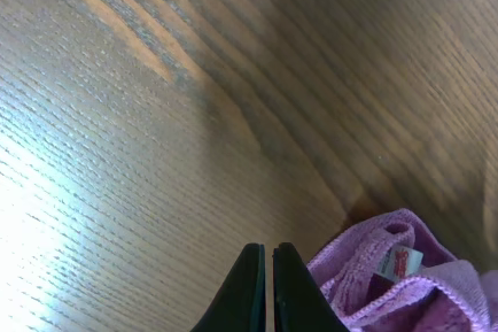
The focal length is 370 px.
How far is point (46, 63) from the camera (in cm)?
17.2
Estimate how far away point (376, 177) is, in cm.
24.0
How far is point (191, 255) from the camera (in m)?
0.20
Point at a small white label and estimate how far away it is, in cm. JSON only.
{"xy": [399, 265], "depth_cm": 18.3}
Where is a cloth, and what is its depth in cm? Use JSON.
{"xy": [448, 300], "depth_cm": 19.4}
